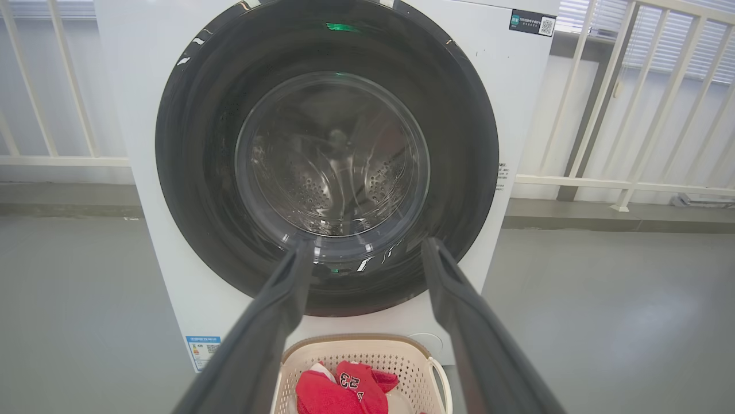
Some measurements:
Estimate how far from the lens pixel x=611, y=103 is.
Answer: 57.2 in
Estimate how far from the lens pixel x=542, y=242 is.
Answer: 52.8 in
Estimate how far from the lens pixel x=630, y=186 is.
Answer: 61.6 in
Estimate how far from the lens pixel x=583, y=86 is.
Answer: 56.0 in
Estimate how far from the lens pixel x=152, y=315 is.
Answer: 30.4 in
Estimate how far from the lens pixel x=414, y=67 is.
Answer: 13.8 in
